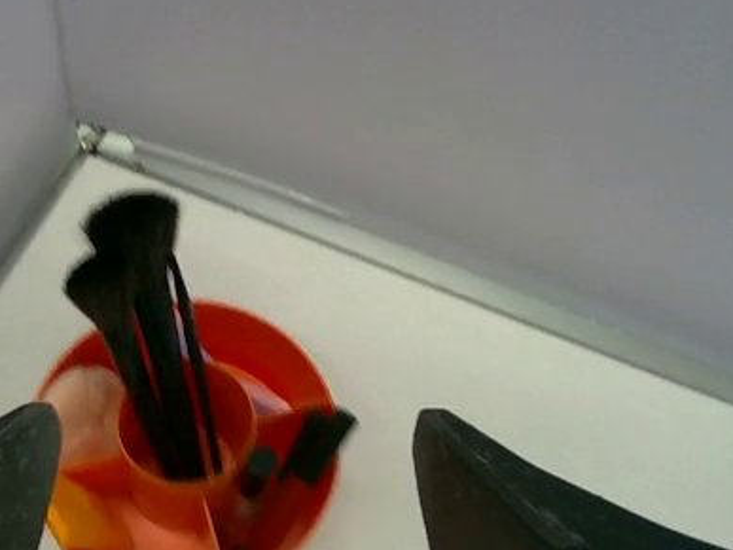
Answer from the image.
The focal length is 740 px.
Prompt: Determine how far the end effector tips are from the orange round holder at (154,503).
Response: Approximately 21.5 centimetres.

